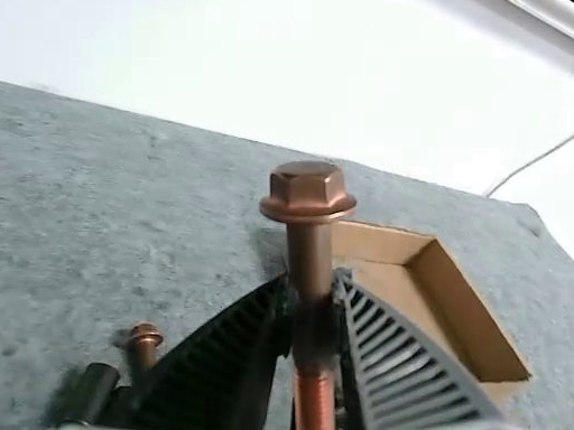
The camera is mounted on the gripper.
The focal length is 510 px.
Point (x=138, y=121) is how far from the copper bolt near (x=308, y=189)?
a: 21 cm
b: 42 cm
b
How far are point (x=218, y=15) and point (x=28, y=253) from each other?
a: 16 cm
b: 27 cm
b
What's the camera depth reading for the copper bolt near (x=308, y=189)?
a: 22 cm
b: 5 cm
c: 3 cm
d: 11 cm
d
